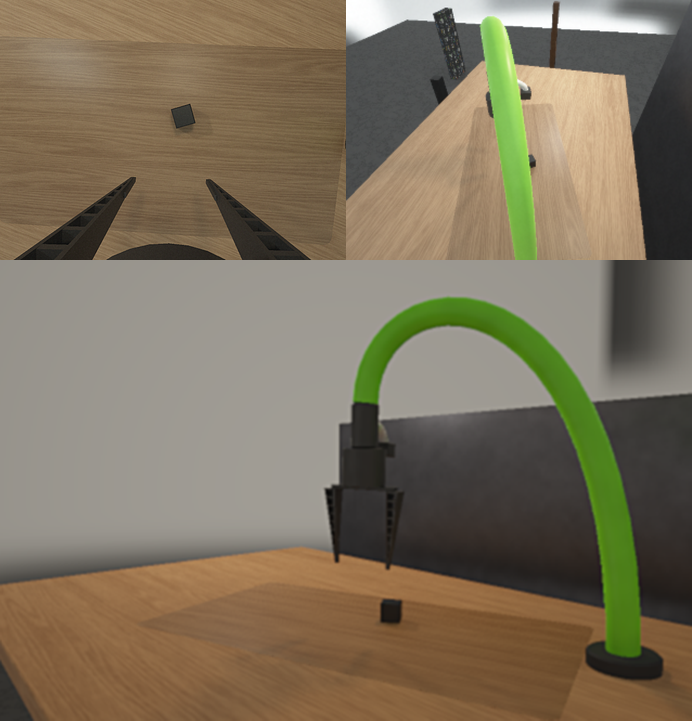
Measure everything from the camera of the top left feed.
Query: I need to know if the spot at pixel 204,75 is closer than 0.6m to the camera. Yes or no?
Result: Yes
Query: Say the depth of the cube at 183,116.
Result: 0.237m
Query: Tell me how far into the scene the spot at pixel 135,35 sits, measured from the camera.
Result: 0.264m
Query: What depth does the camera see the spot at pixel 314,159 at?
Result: 0.269m
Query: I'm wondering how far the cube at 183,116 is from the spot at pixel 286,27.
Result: 0.246m
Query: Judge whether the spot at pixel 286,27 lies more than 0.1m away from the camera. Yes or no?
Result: Yes
